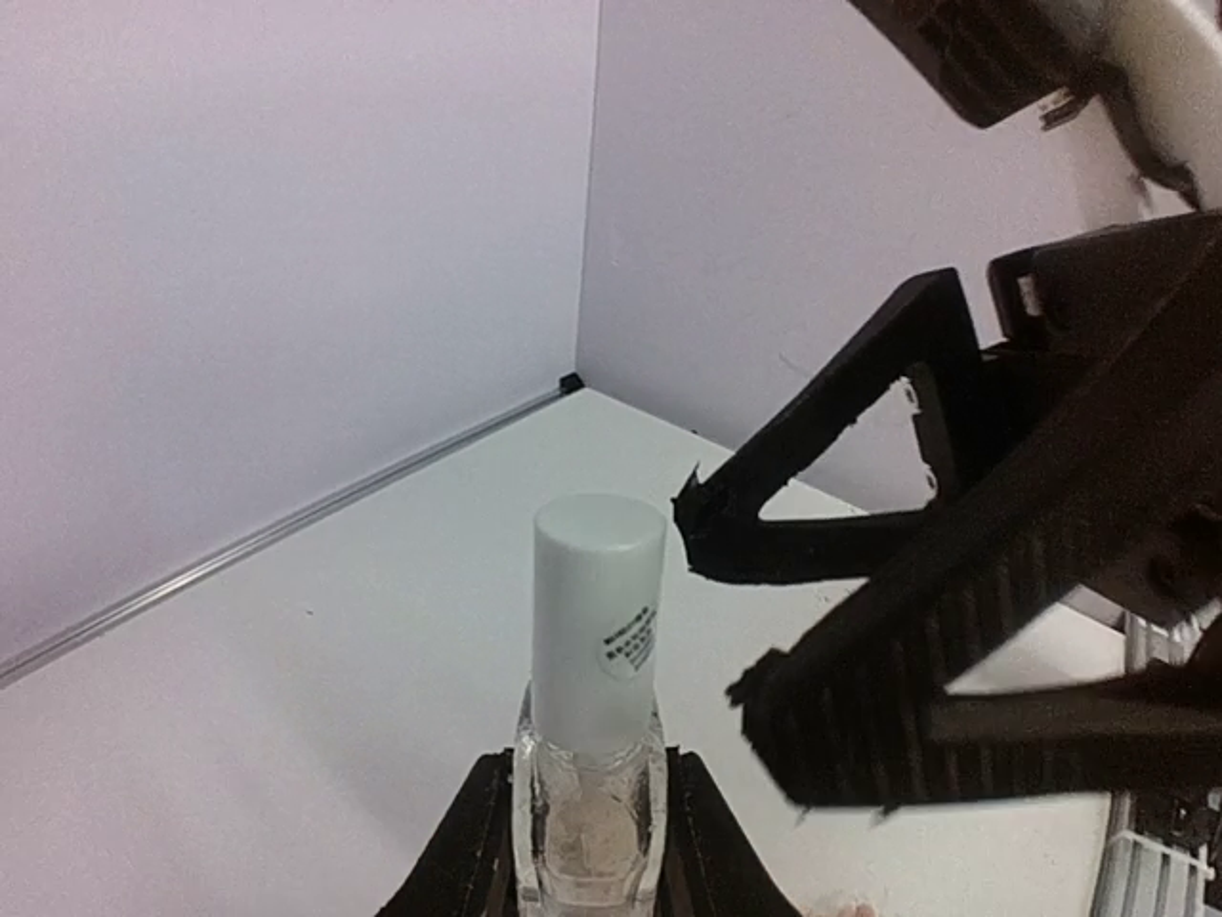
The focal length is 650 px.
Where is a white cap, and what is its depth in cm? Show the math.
Location: (600, 545)
Edge pixels: (534, 623), (653, 626)
Size in pixels = √((653 − 534)² + (626 − 623)²) = 119 px
Actual size ≈ 1.4 cm
Depth = focal length × actual size / size in pixels = 650 × 1.4 / 119 = 7.6 cm
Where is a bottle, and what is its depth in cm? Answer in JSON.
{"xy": [592, 749], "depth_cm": 7.5}
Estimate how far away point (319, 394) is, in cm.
58.2
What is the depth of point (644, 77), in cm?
67.7
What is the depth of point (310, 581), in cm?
50.7
